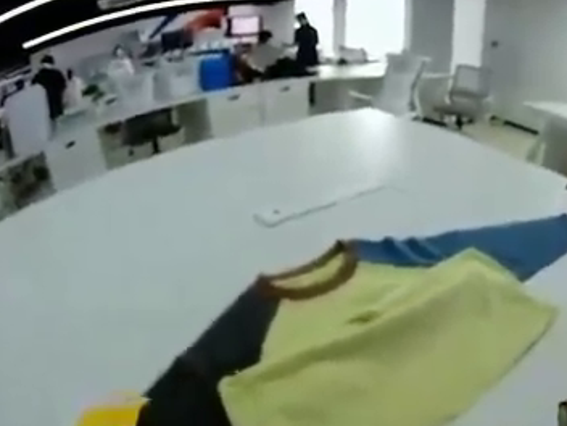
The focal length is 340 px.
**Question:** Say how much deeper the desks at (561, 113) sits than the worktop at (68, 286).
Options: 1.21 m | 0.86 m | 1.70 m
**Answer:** 1.21 m

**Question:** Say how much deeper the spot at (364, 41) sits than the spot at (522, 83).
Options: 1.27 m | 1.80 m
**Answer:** 1.80 m

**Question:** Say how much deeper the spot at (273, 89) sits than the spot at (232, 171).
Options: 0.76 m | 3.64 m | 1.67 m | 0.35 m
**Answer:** 1.67 m

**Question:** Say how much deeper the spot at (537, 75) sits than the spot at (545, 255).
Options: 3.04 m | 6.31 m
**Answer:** 3.04 m

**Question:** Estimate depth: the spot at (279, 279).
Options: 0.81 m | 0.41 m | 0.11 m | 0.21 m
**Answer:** 0.41 m

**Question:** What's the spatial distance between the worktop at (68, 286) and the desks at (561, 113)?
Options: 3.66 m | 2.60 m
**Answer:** 2.60 m

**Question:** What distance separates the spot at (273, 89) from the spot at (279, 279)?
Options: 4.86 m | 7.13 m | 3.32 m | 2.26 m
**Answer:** 2.26 m

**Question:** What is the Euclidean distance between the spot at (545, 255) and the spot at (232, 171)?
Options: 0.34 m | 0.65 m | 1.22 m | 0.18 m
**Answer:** 0.65 m

